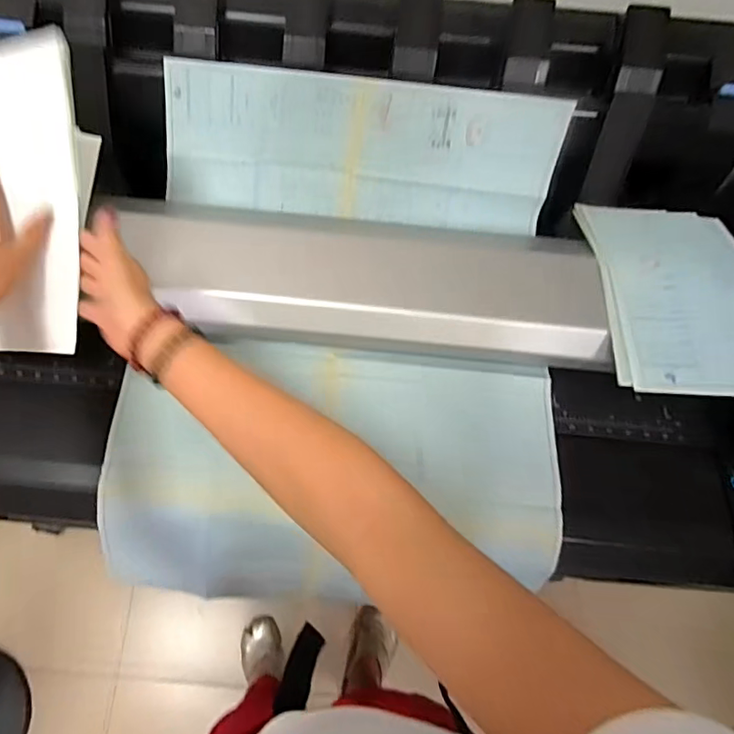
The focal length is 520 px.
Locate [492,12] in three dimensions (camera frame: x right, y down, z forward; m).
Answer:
(0.177, -0.515, 0.764)

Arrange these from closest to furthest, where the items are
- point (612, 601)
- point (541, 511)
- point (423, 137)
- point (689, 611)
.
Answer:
point (541, 511) → point (423, 137) → point (689, 611) → point (612, 601)

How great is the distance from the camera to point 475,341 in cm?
71.9

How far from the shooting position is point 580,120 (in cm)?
81.6

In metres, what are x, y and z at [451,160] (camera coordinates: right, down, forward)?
(0.123, -0.314, 0.799)

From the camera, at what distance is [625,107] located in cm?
78.0

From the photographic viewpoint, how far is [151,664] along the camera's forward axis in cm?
132.5

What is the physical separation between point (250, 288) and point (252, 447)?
1.365ft

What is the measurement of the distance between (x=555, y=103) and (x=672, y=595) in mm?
1377

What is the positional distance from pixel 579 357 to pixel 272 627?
1.095m

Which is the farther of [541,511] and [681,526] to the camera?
[681,526]

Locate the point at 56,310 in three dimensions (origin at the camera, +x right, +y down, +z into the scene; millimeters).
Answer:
(-315, -58, 485)

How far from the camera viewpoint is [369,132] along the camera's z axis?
0.766 metres

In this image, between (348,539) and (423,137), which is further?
(423,137)

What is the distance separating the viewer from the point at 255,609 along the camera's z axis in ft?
4.603

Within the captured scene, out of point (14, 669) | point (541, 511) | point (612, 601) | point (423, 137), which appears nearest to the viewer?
point (541, 511)

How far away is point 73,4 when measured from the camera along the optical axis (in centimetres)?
64.4

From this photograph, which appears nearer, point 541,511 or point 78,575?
point 541,511

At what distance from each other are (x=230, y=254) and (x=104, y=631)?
3.796ft

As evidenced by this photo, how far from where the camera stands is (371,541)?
0.346 meters

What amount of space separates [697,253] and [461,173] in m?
0.331

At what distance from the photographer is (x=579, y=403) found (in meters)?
0.747

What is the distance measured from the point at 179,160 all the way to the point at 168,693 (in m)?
1.310
